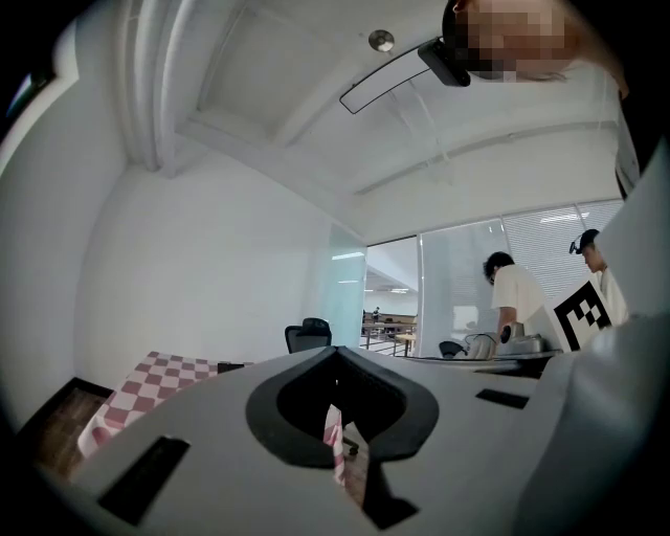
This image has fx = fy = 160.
**Looking at this photo, what's the depth of the surface at <380, 128> (centimetres)?**
171 centimetres

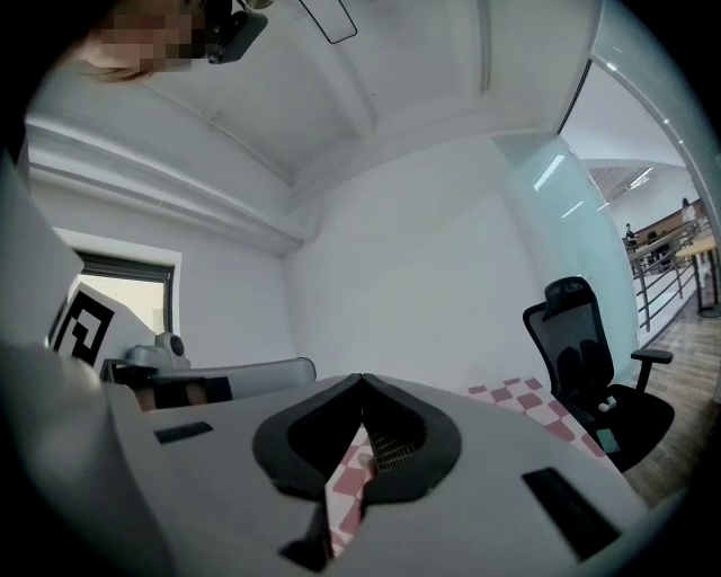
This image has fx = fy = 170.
**Looking at this photo, what's the depth of the surface at <443, 225> (centimetres)?**
121 centimetres

